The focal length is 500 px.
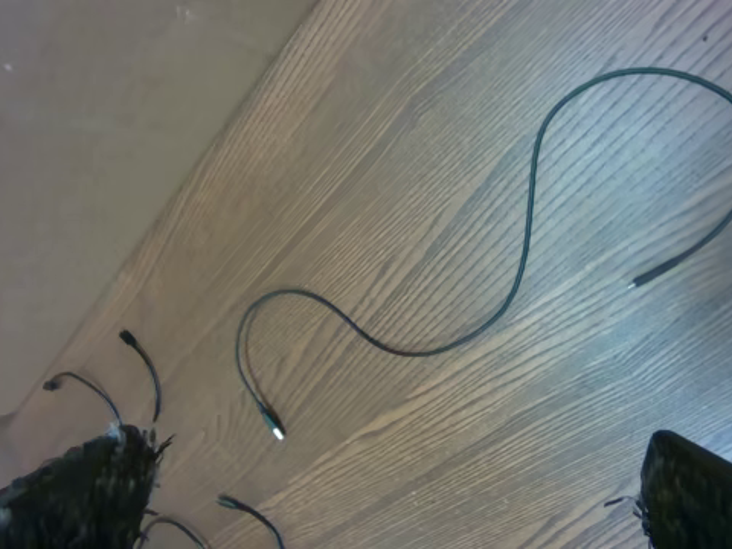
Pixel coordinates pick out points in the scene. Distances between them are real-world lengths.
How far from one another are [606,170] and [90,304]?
0.72m

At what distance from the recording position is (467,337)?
464 millimetres

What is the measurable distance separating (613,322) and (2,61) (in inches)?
20.82

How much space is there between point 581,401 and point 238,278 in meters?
0.41

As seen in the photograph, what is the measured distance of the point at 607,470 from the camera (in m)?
0.41

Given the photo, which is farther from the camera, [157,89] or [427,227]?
[157,89]

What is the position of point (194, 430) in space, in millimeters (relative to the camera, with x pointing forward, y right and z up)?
(683, -229, -210)

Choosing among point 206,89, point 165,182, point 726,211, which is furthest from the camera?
point 165,182

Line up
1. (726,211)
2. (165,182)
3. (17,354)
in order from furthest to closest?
(17,354), (165,182), (726,211)

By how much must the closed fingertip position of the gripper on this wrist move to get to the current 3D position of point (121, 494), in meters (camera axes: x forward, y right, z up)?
(-0.007, -0.049, -0.003)

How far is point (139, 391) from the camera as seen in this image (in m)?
0.74

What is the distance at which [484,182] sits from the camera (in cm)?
44.0

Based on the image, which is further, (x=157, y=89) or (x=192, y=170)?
(x=192, y=170)

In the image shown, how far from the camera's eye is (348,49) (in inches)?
19.62

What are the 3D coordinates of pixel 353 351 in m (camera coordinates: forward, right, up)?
(0.534, -0.013, -0.082)

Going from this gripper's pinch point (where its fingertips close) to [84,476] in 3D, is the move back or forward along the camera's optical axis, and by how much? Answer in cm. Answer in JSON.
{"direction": "back", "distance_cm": 1.7}

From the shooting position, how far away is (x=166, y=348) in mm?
694

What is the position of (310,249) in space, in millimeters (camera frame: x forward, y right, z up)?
(549, -59, 27)

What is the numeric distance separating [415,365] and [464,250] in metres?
0.13

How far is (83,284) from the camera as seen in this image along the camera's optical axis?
71.3cm

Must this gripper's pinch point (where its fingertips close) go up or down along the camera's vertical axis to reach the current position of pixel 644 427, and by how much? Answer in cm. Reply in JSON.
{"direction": "down", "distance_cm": 9.2}

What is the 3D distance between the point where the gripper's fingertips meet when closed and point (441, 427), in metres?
0.42

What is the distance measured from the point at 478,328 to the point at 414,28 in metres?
0.29

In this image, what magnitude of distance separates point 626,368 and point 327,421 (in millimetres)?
321

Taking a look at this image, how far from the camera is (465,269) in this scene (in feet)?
1.50

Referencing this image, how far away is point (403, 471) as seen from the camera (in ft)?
1.70

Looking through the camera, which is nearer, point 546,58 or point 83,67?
point 546,58
